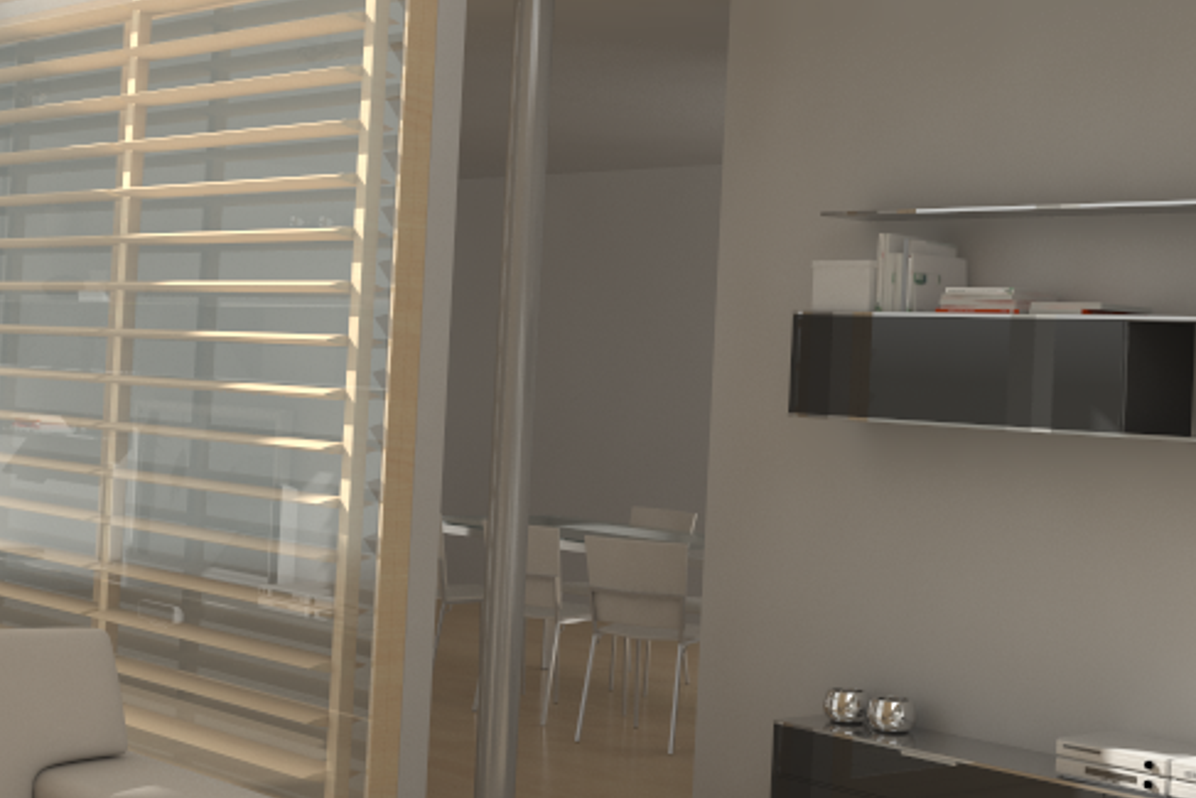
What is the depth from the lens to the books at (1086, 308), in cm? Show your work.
Edge pixels: (1026, 310), (1147, 310)
Physical span parallel to the image plane ≈ 32.2 cm
Span in pixels = 1147 - 1026 = 121 px
Focal length ≈ 2180 px
Depth = focal length * physical span / span in pixels = 2180 * 32.2 / 121 = 580.1 cm
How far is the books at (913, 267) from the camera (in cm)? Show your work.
Edge pixels: (894, 233), (894, 311)
Physical span parallel to the image plane ≈ 22.7 cm
Span in pixels = 311 - 233 = 78 px
Depth = focal length * physical span / span in pixels = 2180 * 22.7 / 78 = 634.4 cm
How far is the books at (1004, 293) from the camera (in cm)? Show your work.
Edge pixels: (941, 302), (1067, 295)
Physical span parallel to the image plane ≈ 34.7 cm
Span in pixels = sqrt((1067 - 941)^2 + (302 - 295)^2) = 126 px
Depth = focal length * physical span / span in pixels = 2180 * 34.7 / 126 = 600.4 cm
